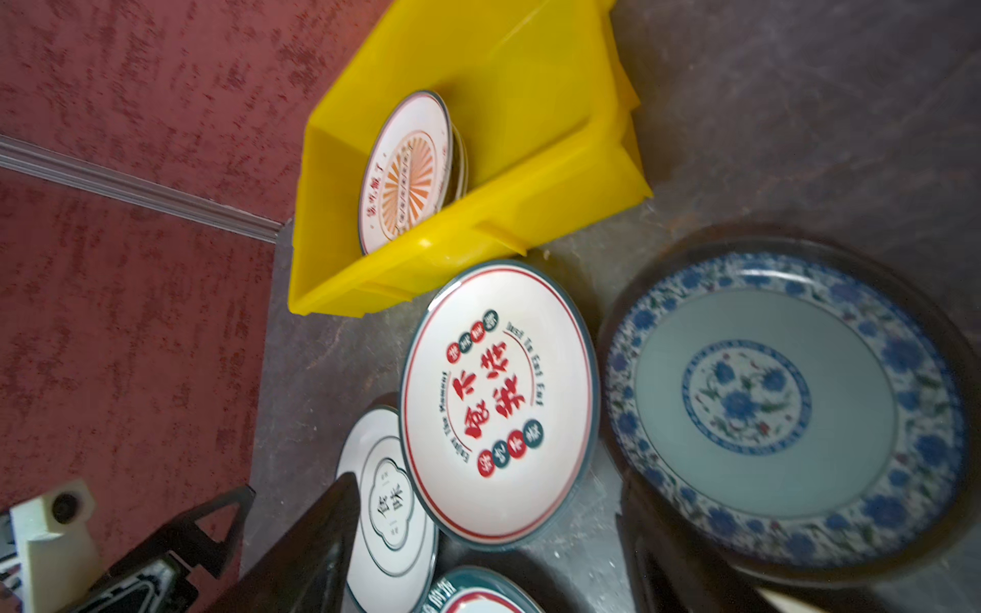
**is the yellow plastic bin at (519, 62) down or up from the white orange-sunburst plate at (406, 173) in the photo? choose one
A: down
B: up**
B

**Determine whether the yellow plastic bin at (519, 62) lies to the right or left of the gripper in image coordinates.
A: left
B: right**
B

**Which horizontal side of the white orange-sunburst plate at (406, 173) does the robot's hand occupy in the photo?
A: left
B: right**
B

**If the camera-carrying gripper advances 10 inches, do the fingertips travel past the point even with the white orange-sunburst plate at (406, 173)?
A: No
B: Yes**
A

